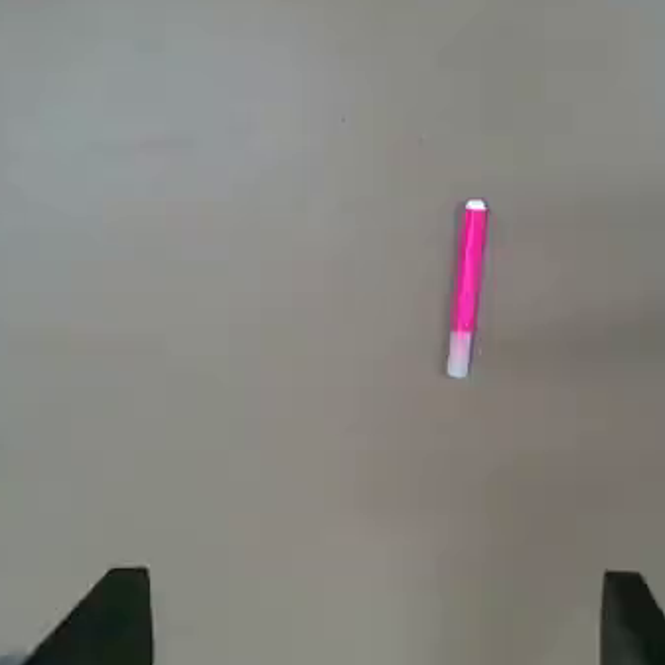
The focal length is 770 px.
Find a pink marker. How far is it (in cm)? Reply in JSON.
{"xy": [472, 235], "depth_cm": 55.4}
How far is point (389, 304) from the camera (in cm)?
57.6
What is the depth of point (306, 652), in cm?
64.2
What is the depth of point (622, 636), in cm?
12.1
